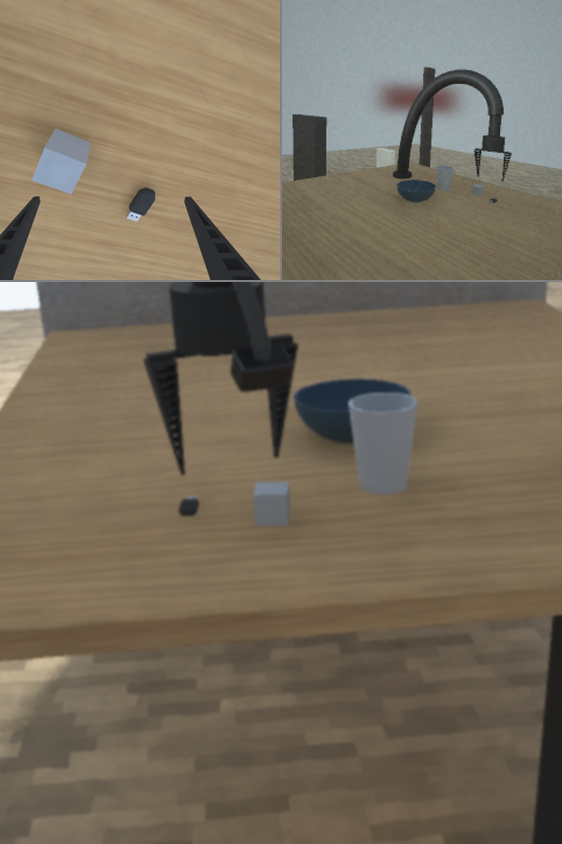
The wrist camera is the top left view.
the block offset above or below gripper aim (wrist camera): Up: 6 millimetres
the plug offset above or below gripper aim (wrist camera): Down: 57 millimetres
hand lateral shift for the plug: Right: 26 millimetres
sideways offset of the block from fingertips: Left: 37 millimetres
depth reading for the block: 160 millimetres
